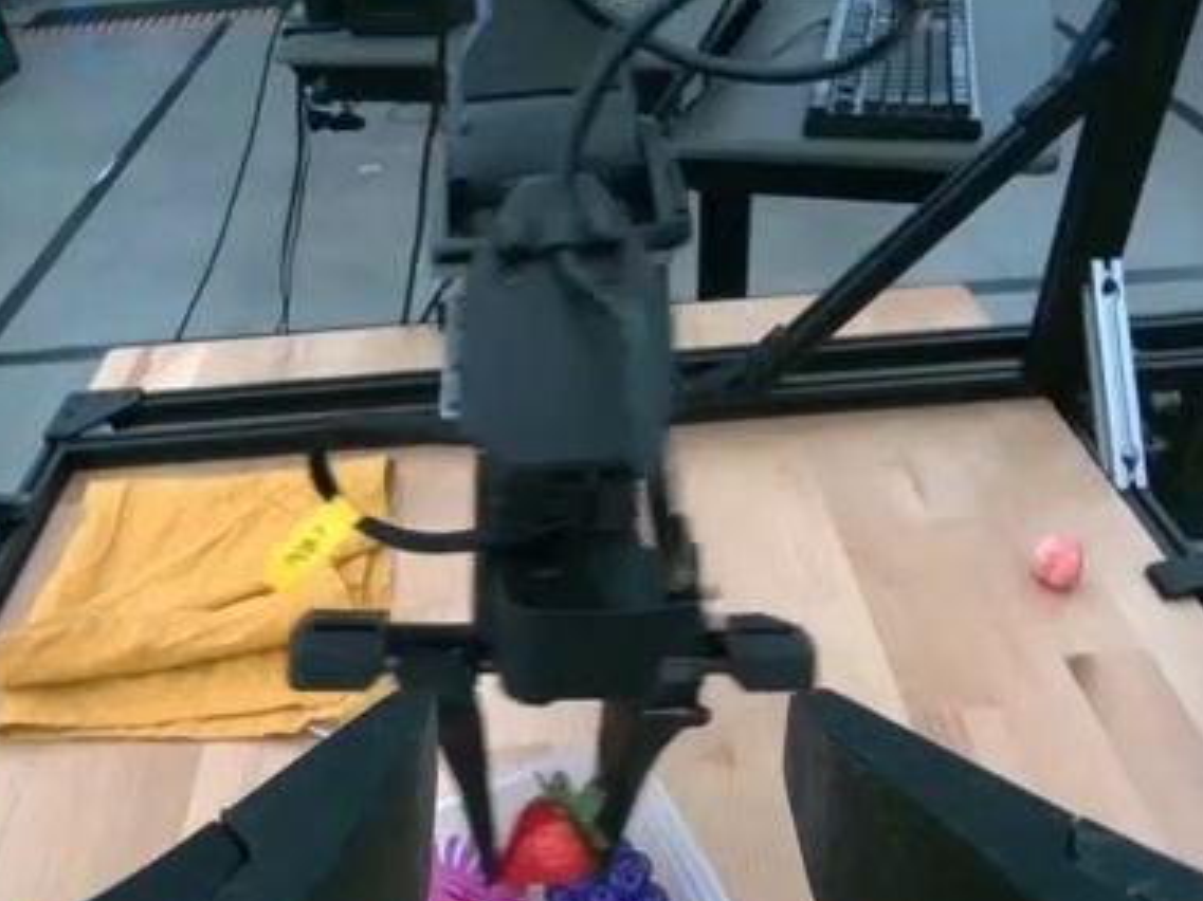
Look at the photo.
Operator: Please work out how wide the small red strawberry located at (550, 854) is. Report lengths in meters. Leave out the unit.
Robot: 0.030
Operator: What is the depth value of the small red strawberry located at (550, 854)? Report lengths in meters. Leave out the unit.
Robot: 0.382
